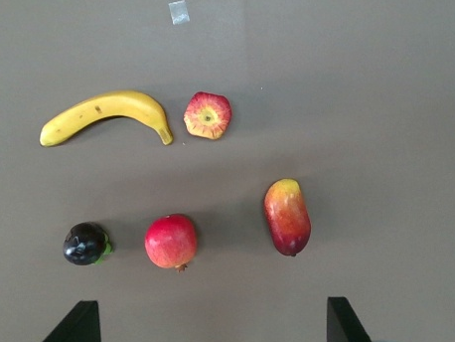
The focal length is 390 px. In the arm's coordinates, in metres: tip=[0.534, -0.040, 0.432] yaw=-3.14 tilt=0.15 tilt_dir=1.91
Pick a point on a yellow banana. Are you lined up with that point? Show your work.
Yellow banana: at (134, 104)
Where the gripper would land: (219, 138)
Error right in the image ≈ -0.118 m
Error up in the image ≈ 0.057 m
Image right, in the arm's axes = (cos(yaw), sin(yaw)) = (cos(-3.14), sin(-3.14)) = (-1.000, -0.002)
Image up, in the arm's axes = (-sin(yaw), cos(yaw)) = (0.002, -1.000)
Move = error right × image right + error up × image up = -0.118 × (-1.000, -0.002) + 0.057 × (0.002, -1.000) = (0.118, -0.057) m
Goal = tip + move = (0.534, -0.040) + (0.118, -0.057) = (0.652, -0.097) m
Length of the move = √(0.118² + (-0.057)²) = 0.131 m
Lined up (within 0.02 m)? 0.131 ≥ 0.02, so no
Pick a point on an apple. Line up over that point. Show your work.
Apple: at (208, 114)
Where the gripper would land: (219, 138)
Error right in the image ≈ -0.014 m
Error up in the image ≈ 0.043 m
Image right, in the arm's axes = (cos(yaw), sin(yaw)) = (cos(-3.14), sin(-3.14)) = (-1.000, -0.002)
Image up, in the arm's axes = (-sin(yaw), cos(yaw)) = (0.002, -1.000)
Move = error right × image right + error up × image up = -0.014 × (-1.000, -0.002) + 0.043 × (0.002, -1.000) = (0.014, -0.043) m
Goal = tip + move = (0.534, -0.040) + (0.014, -0.043) = (0.548, -0.083) m
Length of the move = √(0.014² + (-0.043)²) = 0.045 m
Already lined up (within 0.02 m)? 0.045 ≥ 0.02, so no
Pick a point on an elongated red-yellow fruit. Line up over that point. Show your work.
Elongated red-yellow fruit: at (284, 207)
Where the gripper would land: (219, 138)
Error right in the image ≈ 0.094 m
Error up in the image ≈ -0.097 m
Image right, in the arm's axes = (cos(yaw), sin(yaw)) = (cos(-3.14), sin(-3.14)) = (-1.000, -0.002)
Image up, in the arm's axes = (-sin(yaw), cos(yaw)) = (0.002, -1.000)
Move = error right × image right + error up × image up = 0.094 × (-1.000, -0.002) + (-0.097) × (0.002, -1.000) = (-0.094, 0.097) m
Goal = tip + move = (0.534, -0.040) + (-0.094, 0.097) = (0.440, 0.057) m
Length of the move = √((-0.094)² + 0.097²) = 0.135 m
Already lined up (within 0.02 m)? 0.135 ≥ 0.02, so no
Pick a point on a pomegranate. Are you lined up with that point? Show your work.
Pomegranate: at (170, 237)
Where the gripper would land: (219, 138)
Error right in the image ≈ -0.075 m
Error up in the image ≈ -0.133 m
Image right, in the arm's axes = (cos(yaw), sin(yaw)) = (cos(-3.14), sin(-3.14)) = (-1.000, -0.002)
Image up, in the arm's axes = (-sin(yaw), cos(yaw)) = (0.002, -1.000)
Move = error right × image right + error up × image up = -0.075 × (-1.000, -0.002) + (-0.133) × (0.002, -1.000) = (0.075, 0.133) m
Goal = tip + move = (0.534, -0.040) + (0.075, 0.133) = (0.609, 0.093) m
Length of the move = √(0.075² + 0.133²) = 0.153 m
Lined up (within 0.02 m)? 0.153 ≥ 0.02, so no
